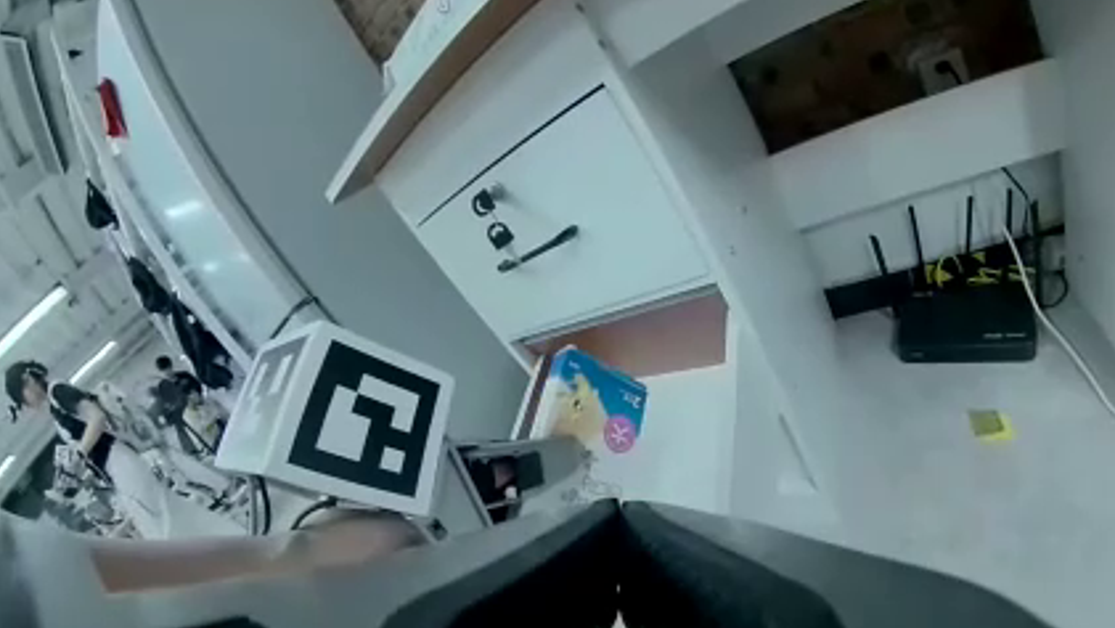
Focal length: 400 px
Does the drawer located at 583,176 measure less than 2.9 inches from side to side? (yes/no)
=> No
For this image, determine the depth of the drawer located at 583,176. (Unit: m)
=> The drawer located at 583,176 sits about 0.339 metres away.
